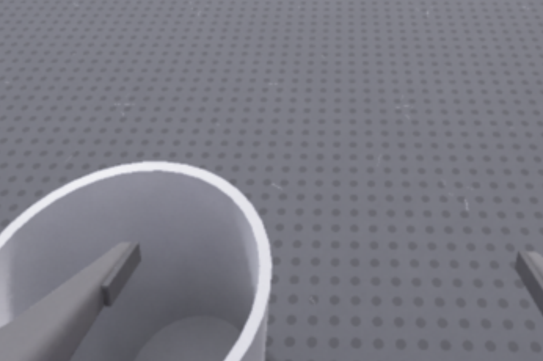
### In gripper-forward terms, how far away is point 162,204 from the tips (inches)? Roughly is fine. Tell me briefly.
2 inches more.

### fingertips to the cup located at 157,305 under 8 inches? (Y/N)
Y

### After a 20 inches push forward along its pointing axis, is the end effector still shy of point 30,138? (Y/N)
N

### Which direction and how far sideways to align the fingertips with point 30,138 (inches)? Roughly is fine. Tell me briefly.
It comes to 7 inches to the left.

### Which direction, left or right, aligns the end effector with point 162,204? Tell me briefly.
It's left for point 162,204.

